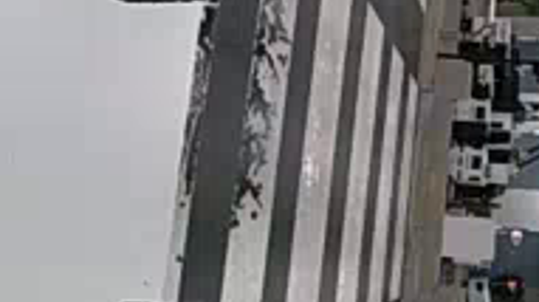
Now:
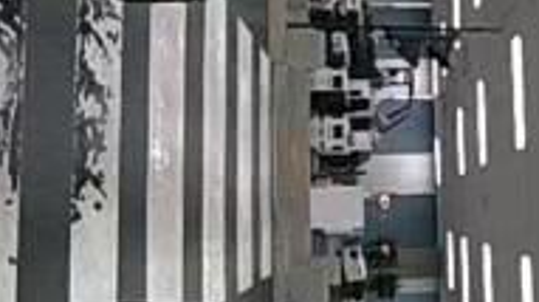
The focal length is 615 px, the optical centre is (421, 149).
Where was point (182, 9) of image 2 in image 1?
[344, 36]
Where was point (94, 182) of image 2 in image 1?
[253, 192]
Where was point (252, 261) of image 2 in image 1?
[383, 281]
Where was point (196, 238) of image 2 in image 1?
[334, 254]
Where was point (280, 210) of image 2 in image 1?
[414, 234]
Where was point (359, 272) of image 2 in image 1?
out of view
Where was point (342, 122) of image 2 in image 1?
[481, 153]
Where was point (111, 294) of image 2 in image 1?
[256, 298]
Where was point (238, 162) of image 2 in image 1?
[379, 184]
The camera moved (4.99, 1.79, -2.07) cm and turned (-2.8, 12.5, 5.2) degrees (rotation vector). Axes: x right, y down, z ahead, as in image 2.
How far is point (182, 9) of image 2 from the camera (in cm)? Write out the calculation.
Match in image 1: (344, 36)
Lens distortion: small
Corrected for the turn = (344, 36) rotated by (2.8, -12.5, -5.2) degrees = (188, 12)
Parallax in x = 188 − 182 = 6 px, too small to triangulate
Depth ≈ 355.1 cm
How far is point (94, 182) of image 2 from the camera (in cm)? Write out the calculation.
Match in image 1: (253, 192)
Lens distortion: small
Corrected for the turn = (253, 192) rotated by (2.8, -12.5, -5.2) degrees = (102, 187)
Parallax in x = 102 − 94 = 8 px, too small to triangulate
Depth ≈ 244.1 cm
